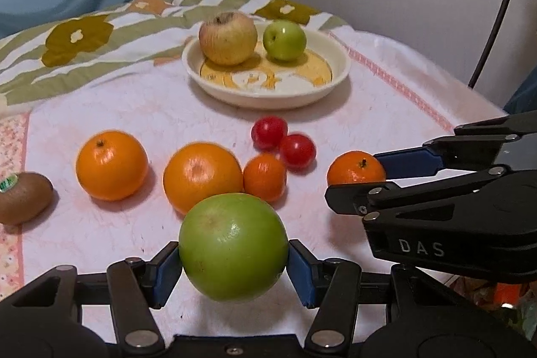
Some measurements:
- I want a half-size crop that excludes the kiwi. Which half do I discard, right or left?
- Left
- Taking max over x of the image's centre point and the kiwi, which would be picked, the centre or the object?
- The centre
